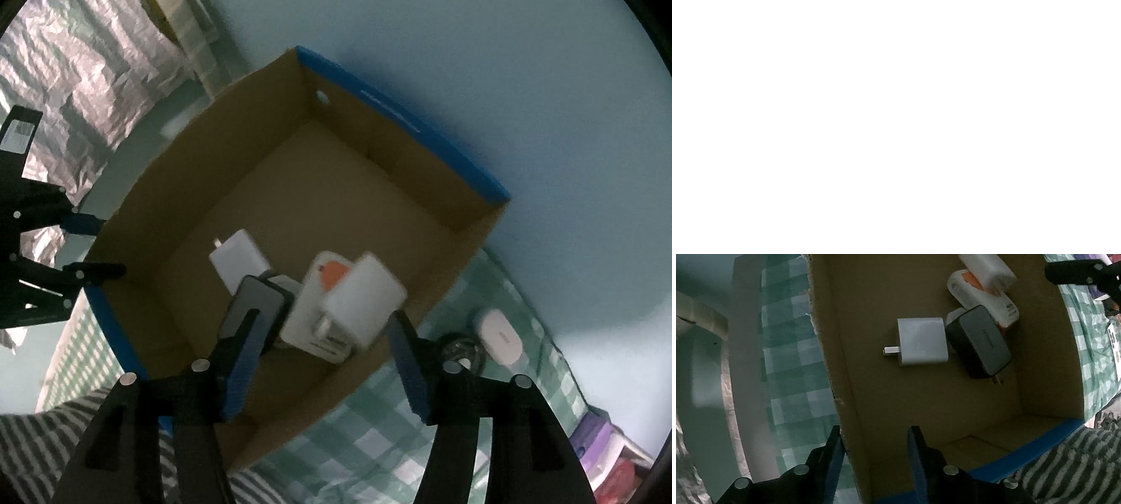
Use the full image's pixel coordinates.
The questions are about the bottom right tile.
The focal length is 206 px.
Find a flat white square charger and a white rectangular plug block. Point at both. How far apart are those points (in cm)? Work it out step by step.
Flat white square charger: at (922, 341), depth ≈ 20.2 cm
White rectangular plug block: at (987, 264), depth ≈ 17.2 cm
Offset in the image plane ≈ 11.2 cm
Depth offset = 20.2 − 17.2 = 3.0 cm
Total distance = √(offset in the image plane² + depth offset²) = √(11.2² + 3.0²) = 11.6 cm
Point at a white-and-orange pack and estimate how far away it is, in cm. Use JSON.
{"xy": [977, 295], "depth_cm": 19.2}
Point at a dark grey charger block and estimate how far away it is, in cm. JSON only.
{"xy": [981, 342], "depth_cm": 17.4}
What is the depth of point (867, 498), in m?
0.121
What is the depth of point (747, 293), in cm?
22.1
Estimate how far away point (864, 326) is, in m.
0.226
